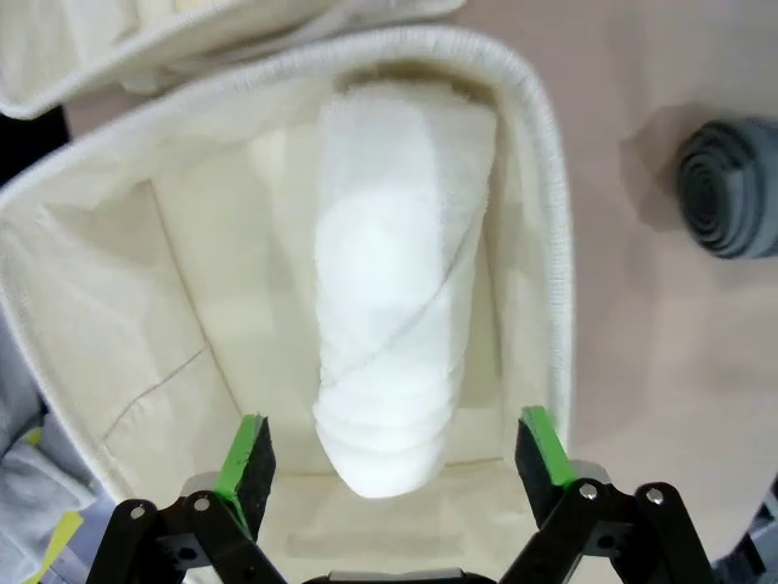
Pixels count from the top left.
1. Camera distance of the white towel at 395,304?
A) 89 millimetres
B) 397 millimetres
C) 188 millimetres
C
2. Does the white towel at 395,304 measure less than 200 millimetres from side to side?
A) Yes
B) No
A
